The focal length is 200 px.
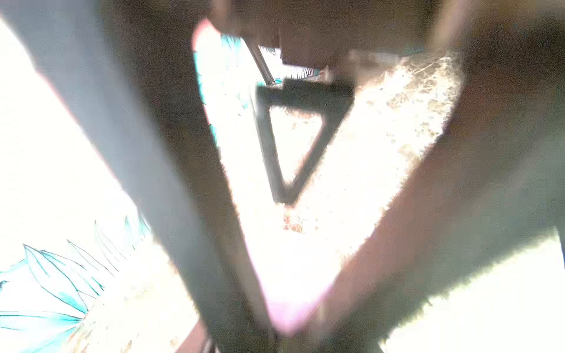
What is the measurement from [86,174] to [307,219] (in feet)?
1.749

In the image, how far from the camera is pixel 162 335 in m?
0.343

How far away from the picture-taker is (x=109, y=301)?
18.07 inches

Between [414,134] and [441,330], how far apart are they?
27.1 centimetres

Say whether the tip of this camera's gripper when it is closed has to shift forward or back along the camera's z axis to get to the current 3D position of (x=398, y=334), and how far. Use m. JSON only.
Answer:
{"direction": "forward", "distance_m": 0.119}

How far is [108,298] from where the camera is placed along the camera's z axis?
0.468 m

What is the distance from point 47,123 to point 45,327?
1.403 ft

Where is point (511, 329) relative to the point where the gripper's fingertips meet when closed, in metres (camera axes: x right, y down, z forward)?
(0.215, 0.085, 0.087)

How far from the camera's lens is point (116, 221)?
20.84 inches

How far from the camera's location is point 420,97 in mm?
395

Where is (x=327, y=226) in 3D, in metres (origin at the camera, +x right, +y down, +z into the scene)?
(0.082, 0.086, 0.325)

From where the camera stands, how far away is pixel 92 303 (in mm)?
503

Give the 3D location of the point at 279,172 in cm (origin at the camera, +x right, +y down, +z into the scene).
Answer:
(0.2, 0.2, 13.1)

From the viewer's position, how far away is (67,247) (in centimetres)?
46.3

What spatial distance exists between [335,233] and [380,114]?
26.3 centimetres

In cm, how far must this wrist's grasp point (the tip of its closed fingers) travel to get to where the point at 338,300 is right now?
5.6

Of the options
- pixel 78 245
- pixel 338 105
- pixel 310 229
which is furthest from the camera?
pixel 78 245

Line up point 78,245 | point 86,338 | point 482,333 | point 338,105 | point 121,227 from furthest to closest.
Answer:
point 121,227, point 78,245, point 86,338, point 482,333, point 338,105

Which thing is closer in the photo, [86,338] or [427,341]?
[427,341]

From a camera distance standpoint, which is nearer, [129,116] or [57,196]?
[129,116]

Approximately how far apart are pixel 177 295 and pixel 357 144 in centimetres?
44.6

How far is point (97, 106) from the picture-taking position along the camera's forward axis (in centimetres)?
2.7

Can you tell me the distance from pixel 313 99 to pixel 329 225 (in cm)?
24.5

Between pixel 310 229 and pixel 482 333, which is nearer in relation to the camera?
pixel 482 333

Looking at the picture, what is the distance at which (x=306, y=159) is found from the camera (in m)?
0.129

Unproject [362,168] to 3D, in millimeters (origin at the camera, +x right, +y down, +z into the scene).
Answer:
(155, -2, 359)

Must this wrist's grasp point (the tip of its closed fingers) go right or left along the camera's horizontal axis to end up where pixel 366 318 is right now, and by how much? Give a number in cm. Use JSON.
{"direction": "right", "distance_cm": 1.9}
